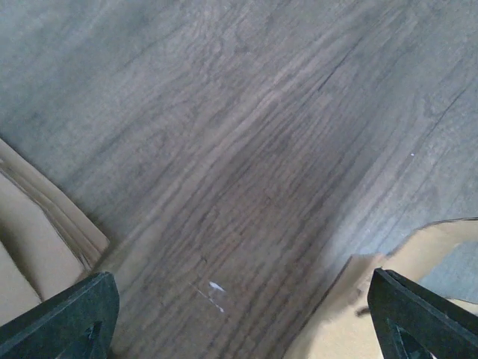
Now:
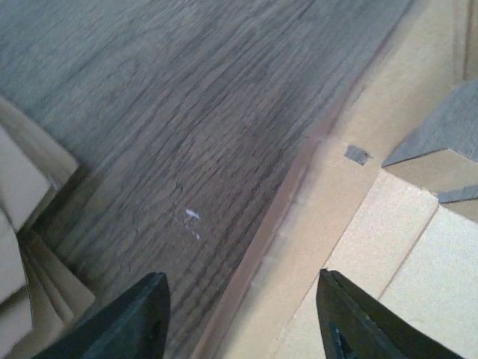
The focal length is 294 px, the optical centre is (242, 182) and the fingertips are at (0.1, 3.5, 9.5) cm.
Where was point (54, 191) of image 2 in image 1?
[86, 271]
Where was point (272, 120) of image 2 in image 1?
[294, 190]
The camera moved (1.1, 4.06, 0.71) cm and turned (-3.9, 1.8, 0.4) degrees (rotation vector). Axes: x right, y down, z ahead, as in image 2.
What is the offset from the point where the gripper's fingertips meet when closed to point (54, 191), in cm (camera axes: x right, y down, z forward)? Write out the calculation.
Match in image 1: (86, 271)
Lens distortion: small
Without the rotation = (86, 271) rotated by (3.9, -1.8, -0.4) degrees = (78, 252)
Shift in y = 252 - 191 = 61 px
Pixels from centre = 252 - 182 = 70 px
Depth = (focal length × move down - pixels from centre × move ahead) / shift = (294 × 4.06 - 70 × 0.71) / 61 = (1193.64 - 49.7) / 61 = 1143.94 / 61 = 18.8 cm
Right of the camera = (x - centre x) × depth / focal length = (54 - 242) × 18.8 / 294 = -12.0 cm
Down from the camera = (y - centre y) × depth / focal length = (191 - 182) × 18.8 / 294 = 0.6 cm
Offset = (right, down, depth) - fingertips = (-12.0, 0.6, 18.8) - (0.1, 3.5, 9.5) = (-12.1, -2.9, 9.3) cm
Between the fingers? no
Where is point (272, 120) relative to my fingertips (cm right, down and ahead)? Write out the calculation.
Match in image 1: (294, 190)
Lens distortion: small
Without the rotation = (294, 190) rotated by (3.9, -1.8, -0.4) degrees = (285, 170)
Shift in y = 170 - 120 = 50 px
Pixels from centre = 170 - 182 = -12 px
Depth = (focal length × move down - pixels from centre × move ahead) / shift = (294 × 4.06 - (-12) × 0.71) / 50 = (1193.64 - (-8.52)) / 50 = 1202.16 / 50 = 24.0 cm
Right of the camera = (x - centre x) × depth / focal length = (272 - 242) × 24.0 / 294 = 2.4 cm
Down from the camera = (y - centre y) × depth / focal length = (120 - 182) × 24.0 / 294 = -5.1 cm
Offset = (right, down, depth) - fingertips = (2.4, -5.1, 24.0) - (0.1, 3.5, 9.5) = (2.3, -8.6, 14.5) cm
Between the fingers? no
